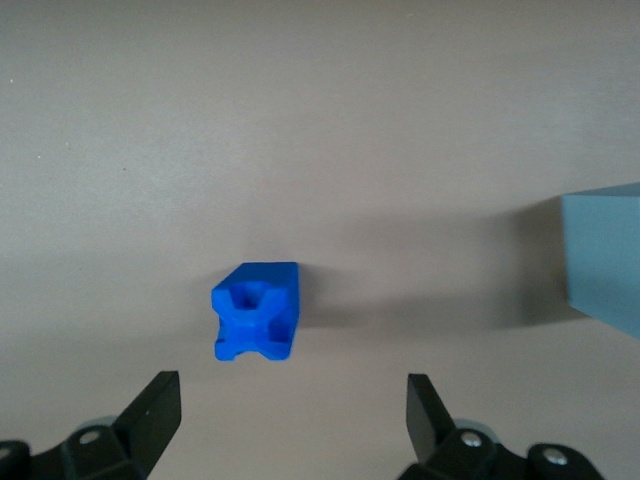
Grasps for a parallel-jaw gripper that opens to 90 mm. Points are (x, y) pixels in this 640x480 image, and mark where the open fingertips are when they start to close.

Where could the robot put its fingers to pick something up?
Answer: [[204, 312], [308, 308]]

